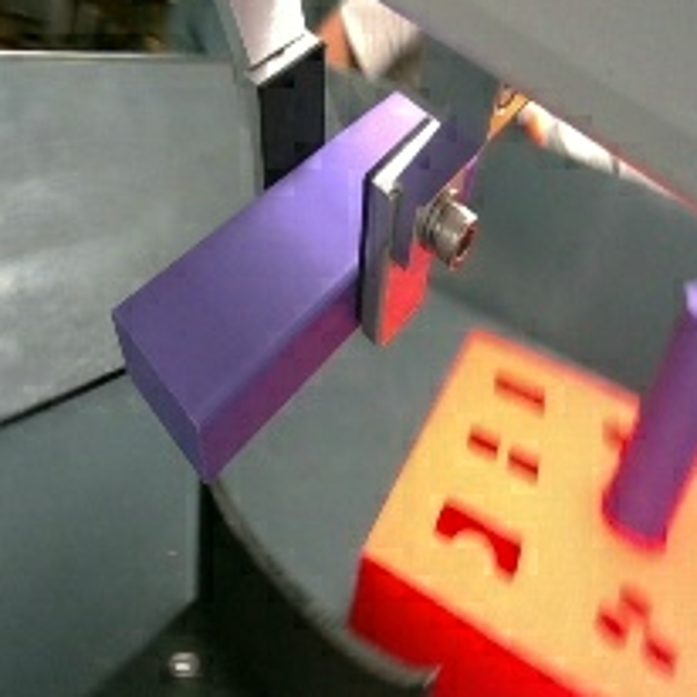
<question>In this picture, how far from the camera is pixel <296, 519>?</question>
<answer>I'd say 32.9cm.</answer>
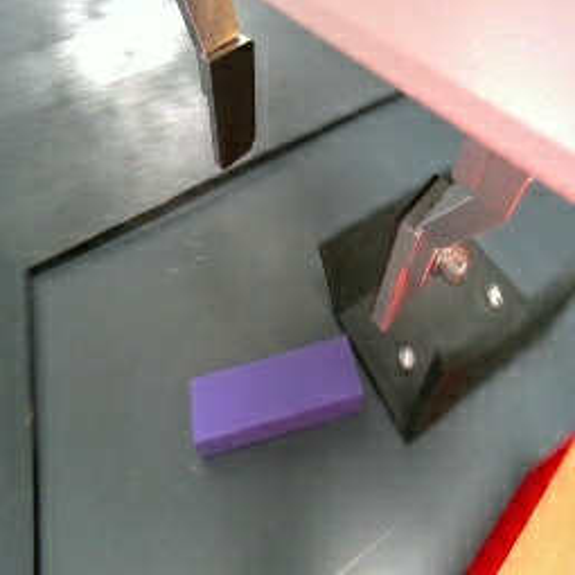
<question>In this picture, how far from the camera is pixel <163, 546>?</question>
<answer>I'd say 19.1cm.</answer>
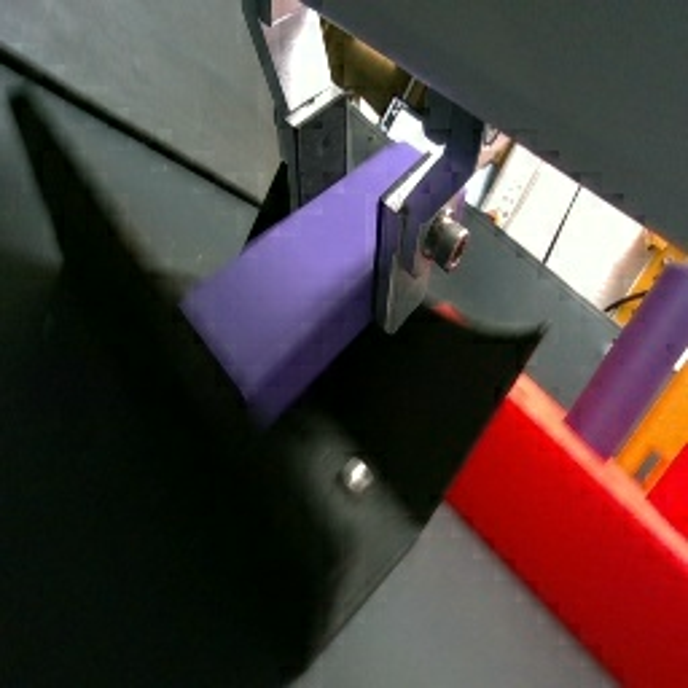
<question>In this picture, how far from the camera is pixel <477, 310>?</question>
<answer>I'd say 56.3cm.</answer>
